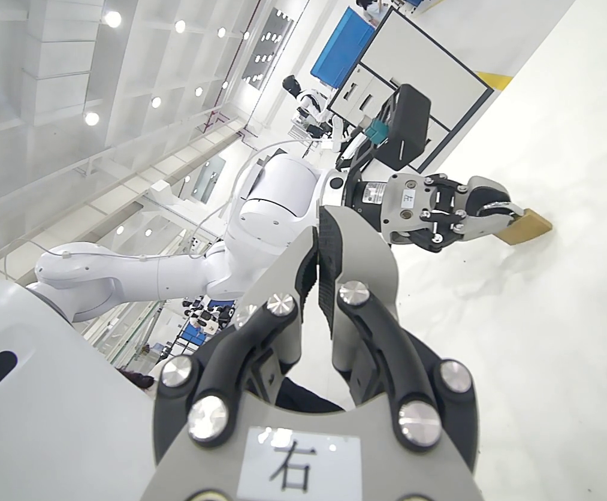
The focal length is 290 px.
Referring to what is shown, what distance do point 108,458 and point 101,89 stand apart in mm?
4280

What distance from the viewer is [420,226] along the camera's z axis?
26.9 centimetres

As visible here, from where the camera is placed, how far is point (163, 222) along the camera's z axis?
4999 millimetres

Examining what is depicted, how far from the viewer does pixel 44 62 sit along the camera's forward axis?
8.041 ft

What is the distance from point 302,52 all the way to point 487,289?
5948 mm

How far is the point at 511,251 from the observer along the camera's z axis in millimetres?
287

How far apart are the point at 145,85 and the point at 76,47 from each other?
3.682 ft

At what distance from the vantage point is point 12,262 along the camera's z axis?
323.9 centimetres

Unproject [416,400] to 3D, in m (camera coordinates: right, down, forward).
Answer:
(0.024, 0.032, 0.063)

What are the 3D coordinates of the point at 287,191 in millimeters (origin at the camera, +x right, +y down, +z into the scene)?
(-16, -66, 321)

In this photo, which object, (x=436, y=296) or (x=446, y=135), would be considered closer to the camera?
(x=436, y=296)

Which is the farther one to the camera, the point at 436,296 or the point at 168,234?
the point at 168,234

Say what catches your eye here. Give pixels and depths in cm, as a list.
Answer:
- brass padlock [527,225]: 26.2 cm

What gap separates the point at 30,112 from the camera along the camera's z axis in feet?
8.680

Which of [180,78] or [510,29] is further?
[180,78]

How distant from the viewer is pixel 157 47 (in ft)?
11.388

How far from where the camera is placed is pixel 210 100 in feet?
17.429

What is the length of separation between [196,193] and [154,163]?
34.83 inches
